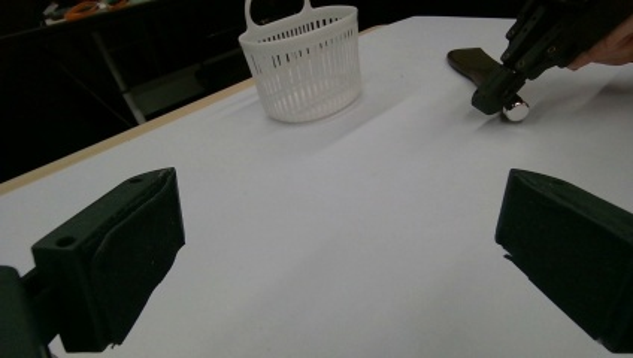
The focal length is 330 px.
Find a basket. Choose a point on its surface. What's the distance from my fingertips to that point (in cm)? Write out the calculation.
Where the fingertips would meet: at (345, 185), depth ~ 11.2 cm
Basket: at (299, 48), depth ~ 31.6 cm
Forward = object depth - fingertip depth = 31.6 - 11.2 = 20.4 cm
Right of the fingertips ~ -2.7 cm
Down from the fingertips ~ -13.0 cm
Distance = sqrt(forward**2 + right**2 + down**2) = sqrt(20.4**2 + (-2.7)**2 + (-13.0)**2) = 24.3 cm
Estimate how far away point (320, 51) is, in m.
0.322
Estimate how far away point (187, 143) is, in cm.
38.2
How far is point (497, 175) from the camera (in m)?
0.248
